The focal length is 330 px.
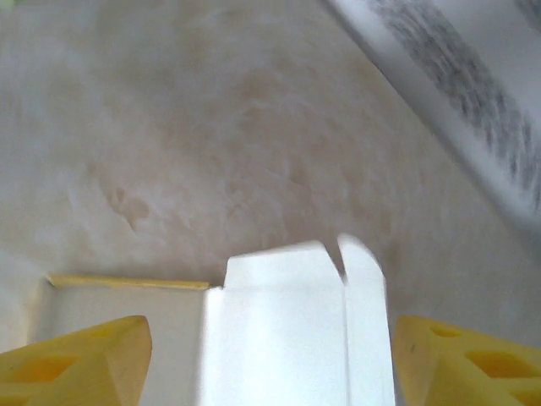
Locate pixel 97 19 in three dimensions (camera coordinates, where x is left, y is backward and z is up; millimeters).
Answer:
(198, -376, 213)

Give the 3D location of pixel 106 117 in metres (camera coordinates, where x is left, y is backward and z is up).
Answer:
(0.173, -0.346, 0.093)

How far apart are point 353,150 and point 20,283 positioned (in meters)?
0.396

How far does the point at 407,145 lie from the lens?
49.6cm

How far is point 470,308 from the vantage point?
0.447 metres

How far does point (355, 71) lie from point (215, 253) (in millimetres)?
353

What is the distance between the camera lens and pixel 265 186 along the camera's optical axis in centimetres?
39.0

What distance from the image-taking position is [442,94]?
1.672 feet

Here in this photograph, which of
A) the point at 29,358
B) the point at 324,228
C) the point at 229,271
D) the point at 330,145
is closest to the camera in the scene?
the point at 29,358

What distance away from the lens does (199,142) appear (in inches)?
14.82

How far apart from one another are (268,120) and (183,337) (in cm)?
26.8

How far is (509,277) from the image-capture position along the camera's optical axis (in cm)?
49.2

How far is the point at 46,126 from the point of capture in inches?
12.66

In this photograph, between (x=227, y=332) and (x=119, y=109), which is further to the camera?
(x=119, y=109)

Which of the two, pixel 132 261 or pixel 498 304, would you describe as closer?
pixel 132 261

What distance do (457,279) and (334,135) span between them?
0.855ft

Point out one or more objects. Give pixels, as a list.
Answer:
- lid [287,331]

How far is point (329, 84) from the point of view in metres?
0.476
